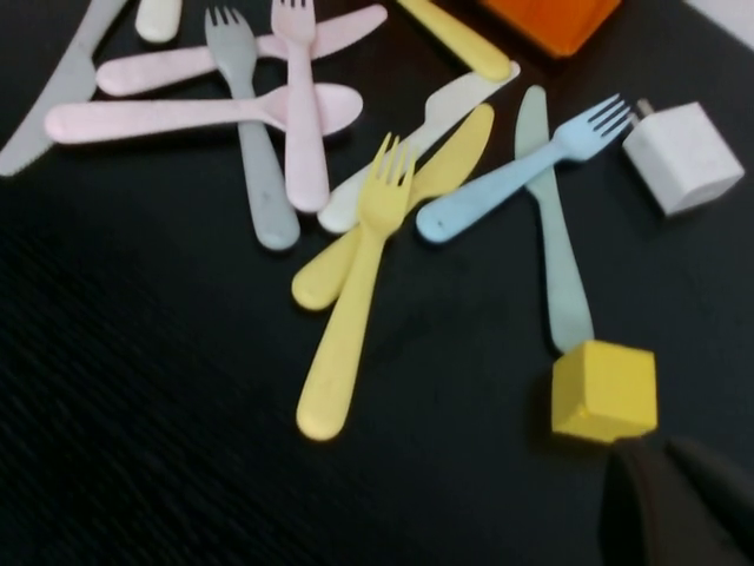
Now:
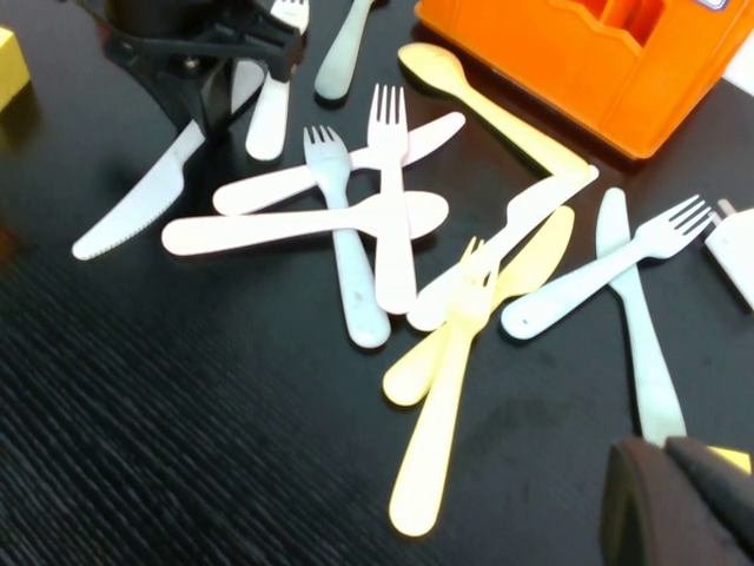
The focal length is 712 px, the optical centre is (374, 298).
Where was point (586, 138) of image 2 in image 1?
[509, 32]
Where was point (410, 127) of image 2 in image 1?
[321, 15]
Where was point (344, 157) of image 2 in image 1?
[250, 42]
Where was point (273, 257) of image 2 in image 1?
[172, 151]
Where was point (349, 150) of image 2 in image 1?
[255, 35]
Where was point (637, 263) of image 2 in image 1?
[555, 165]
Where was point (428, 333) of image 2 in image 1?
[340, 235]
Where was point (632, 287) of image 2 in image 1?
[548, 189]
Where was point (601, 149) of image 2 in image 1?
[524, 45]
